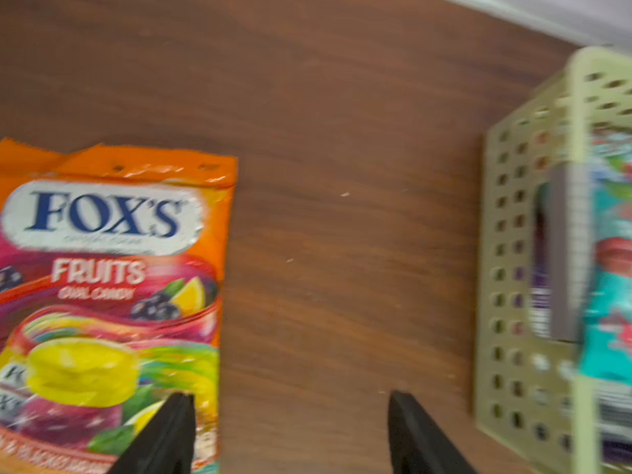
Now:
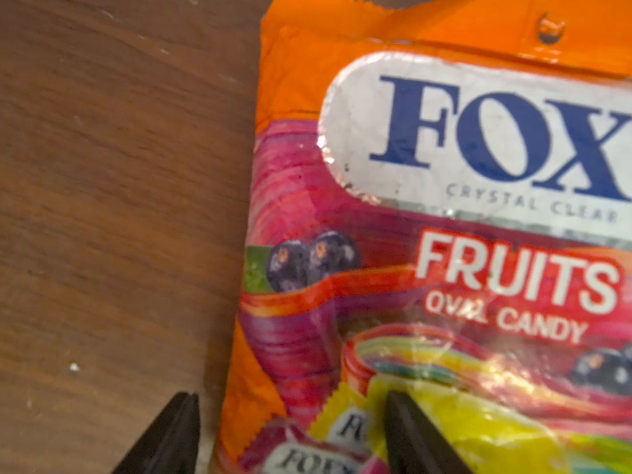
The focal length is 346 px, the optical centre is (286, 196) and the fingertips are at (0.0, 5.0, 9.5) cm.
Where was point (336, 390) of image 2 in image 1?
[3, 350]
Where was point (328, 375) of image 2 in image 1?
[1, 342]
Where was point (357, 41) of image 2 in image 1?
[23, 176]
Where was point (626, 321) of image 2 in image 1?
[149, 285]
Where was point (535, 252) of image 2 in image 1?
[106, 261]
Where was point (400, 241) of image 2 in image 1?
[43, 266]
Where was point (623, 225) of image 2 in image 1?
[143, 244]
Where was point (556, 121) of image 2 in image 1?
[113, 204]
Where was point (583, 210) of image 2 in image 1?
[125, 240]
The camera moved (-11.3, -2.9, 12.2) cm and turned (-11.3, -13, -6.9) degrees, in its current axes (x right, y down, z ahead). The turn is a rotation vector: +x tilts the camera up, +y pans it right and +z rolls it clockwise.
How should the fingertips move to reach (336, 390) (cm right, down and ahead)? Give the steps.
Match in image 1: (3, 350)
Lens distortion: small
Corrected for the turn = (3, 350) rotated by (11.3, 13, 6.9) degrees = (116, 235)
Parallax in x = 116 − 336 = -220 px
Pixels from centre = 116 − 286 = -170 px
Depth = (focal length × move right − pixels from centre × move ahead) ÷ parallax = (346 × (-11.3) − (-170) × 12.2) ÷ (-220) = (-3909.8 − (-2074)) ÷ (-220) = -1835.8 ÷ (-220) = 8.3 cm
Right of the camera ≈ 1.2 cm
Down from the camera ≈ 4.4 cm
Offset = (right, down, depth) − fingertips = (1.2, 4.4, 8.3) − (0.0, 5.0, 9.5) = (1.2, -0.6, -1.2) cm
Would the fingertips close on that exact spot? maybe
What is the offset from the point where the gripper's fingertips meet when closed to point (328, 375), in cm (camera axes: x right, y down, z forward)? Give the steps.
Match in image 1: (1, 342)
Lens distortion: small
Corrected for the turn = (1, 342) rotated by (11.3, 13, 6.9) degrees = (115, 229)
Parallax in x = 115 − 328 = -213 px
Pixels from centre = 115 − 286 = -171 px
Depth = (focal length × move right − pixels from centre × move ahead) ÷ parallax = (346 × (-11.3) − (-171) × 12.2) ÷ (-213) = (-3909.8 − (-2086.2)) ÷ (-213) = -1823.6 ÷ (-213) = 8.6 cm
Right of the camera ≈ 1.0 cm
Down from the camera ≈ 4.1 cm
Offset = (right, down, depth) − fingertips = (1.0, 4.1, 8.6) − (0.0, 5.0, 9.5) = (1.0, -0.9, -0.9) cm
Would the fingertips close on that exact spot? maybe
